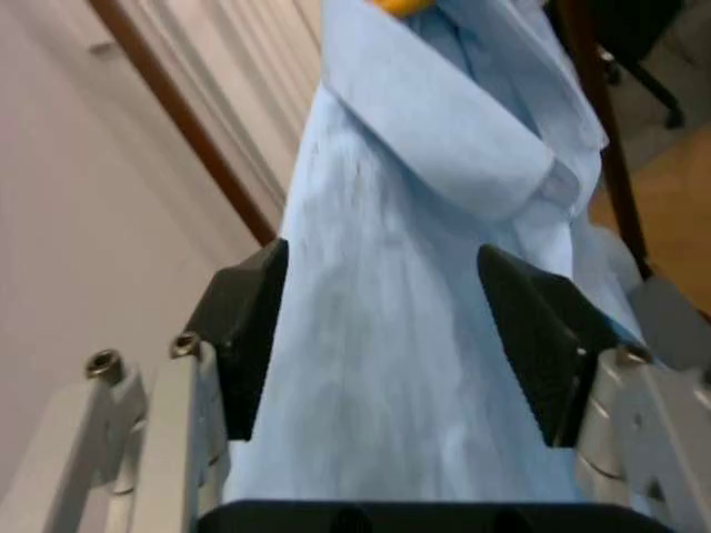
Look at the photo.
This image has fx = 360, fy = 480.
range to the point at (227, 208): 87 cm
